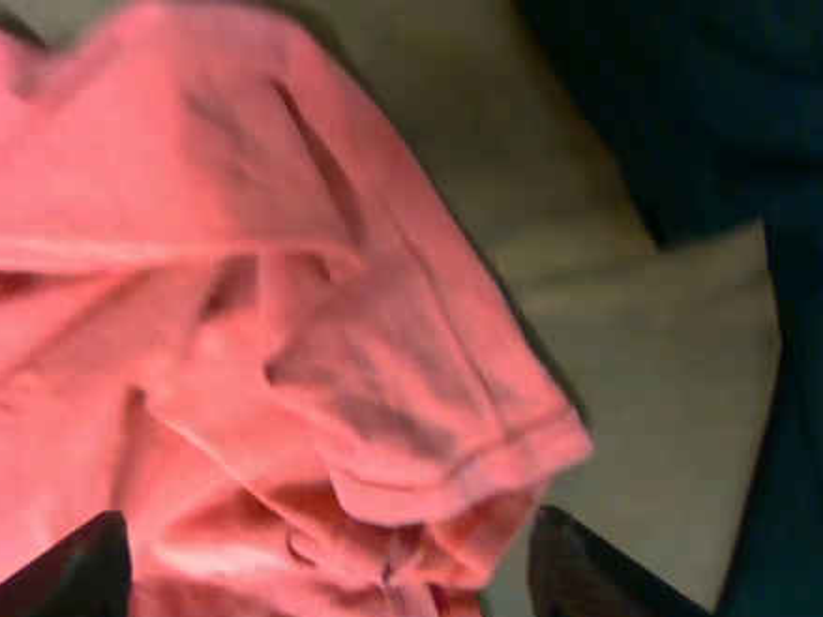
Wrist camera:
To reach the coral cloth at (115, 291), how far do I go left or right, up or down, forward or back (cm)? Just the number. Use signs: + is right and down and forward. (-7, +0, +12)
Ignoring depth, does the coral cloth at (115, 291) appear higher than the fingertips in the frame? yes
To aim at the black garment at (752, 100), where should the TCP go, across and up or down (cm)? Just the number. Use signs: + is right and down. (+15, -6)
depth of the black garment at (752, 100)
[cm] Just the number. 21
